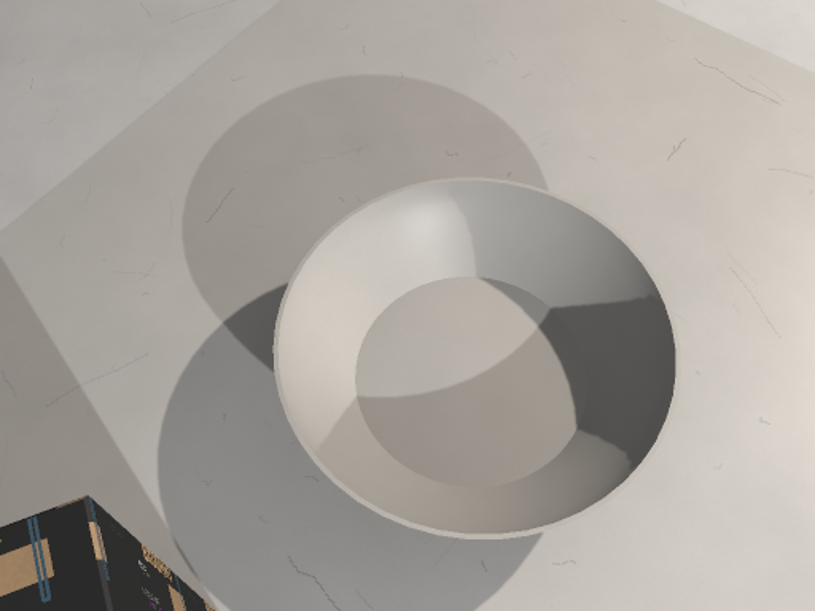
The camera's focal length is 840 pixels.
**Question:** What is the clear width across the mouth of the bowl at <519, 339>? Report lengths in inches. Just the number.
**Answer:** 5

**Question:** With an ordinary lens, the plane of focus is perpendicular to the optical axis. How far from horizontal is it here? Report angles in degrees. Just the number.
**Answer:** 30

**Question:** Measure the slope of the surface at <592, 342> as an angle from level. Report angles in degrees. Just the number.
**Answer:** 42

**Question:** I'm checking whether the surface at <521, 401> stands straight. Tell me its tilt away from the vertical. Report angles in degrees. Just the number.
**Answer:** 90

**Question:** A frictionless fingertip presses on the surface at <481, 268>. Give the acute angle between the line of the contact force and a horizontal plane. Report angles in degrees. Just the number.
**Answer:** 49

